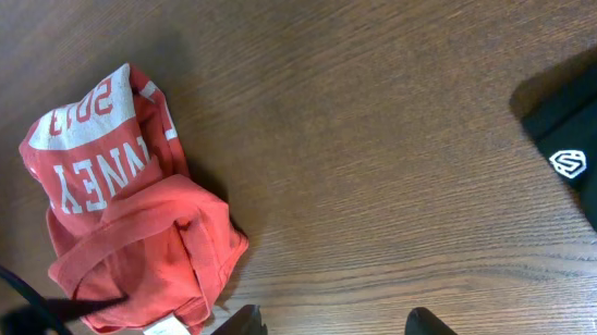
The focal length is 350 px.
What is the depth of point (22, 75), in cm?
38.3
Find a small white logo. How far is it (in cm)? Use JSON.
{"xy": [568, 161], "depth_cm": 18.8}
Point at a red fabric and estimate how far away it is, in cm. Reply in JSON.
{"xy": [148, 245], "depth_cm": 27.8}
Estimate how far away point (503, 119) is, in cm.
20.7
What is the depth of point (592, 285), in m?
0.208
